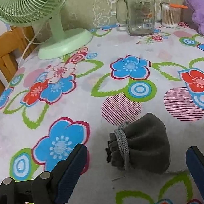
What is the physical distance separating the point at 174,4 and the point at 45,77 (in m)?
0.402

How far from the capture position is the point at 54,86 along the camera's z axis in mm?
271

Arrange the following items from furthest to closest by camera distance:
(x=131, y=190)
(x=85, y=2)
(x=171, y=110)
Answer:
(x=85, y=2)
(x=171, y=110)
(x=131, y=190)

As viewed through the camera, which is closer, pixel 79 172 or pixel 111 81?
pixel 79 172

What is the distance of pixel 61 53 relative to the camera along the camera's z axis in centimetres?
36.1

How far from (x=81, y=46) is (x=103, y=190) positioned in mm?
348

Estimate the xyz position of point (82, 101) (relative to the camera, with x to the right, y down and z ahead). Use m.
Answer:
(-0.030, -0.001, 0.224)

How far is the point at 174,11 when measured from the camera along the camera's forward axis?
343mm

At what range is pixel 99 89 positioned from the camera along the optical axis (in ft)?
0.767

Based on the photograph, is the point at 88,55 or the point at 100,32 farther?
the point at 100,32

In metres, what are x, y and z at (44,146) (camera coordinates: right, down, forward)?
(-0.081, 0.059, 0.182)

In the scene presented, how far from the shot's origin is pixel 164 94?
196 millimetres

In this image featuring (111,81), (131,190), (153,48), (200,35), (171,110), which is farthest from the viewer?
(200,35)

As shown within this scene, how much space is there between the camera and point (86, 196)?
12.8 cm

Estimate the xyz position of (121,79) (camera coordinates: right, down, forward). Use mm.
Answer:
(31, -38, 241)

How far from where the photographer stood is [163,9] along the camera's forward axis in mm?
365

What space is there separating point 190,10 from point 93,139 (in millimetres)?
489

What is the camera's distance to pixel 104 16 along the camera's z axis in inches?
17.84

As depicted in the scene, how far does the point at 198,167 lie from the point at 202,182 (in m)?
0.011

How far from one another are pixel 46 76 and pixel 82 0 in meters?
0.308

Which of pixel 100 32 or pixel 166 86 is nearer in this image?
pixel 166 86

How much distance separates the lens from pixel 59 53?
1.185ft

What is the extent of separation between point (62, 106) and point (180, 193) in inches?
7.84
